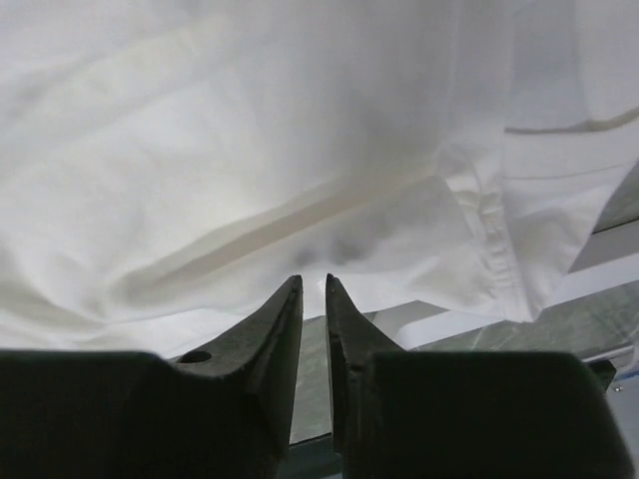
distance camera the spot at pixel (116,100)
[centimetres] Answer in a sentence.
Seen from the camera, the spot at pixel (116,100) lies at a depth of 11.7 cm.

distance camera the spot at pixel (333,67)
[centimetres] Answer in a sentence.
Seen from the camera, the spot at pixel (333,67) lies at a depth of 12.4 cm.

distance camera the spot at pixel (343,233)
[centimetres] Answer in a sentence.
Seen from the camera, the spot at pixel (343,233) lies at a depth of 16.5 cm.

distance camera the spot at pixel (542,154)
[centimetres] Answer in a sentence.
Seen from the camera, the spot at pixel (542,154) lies at a depth of 16.6 cm.

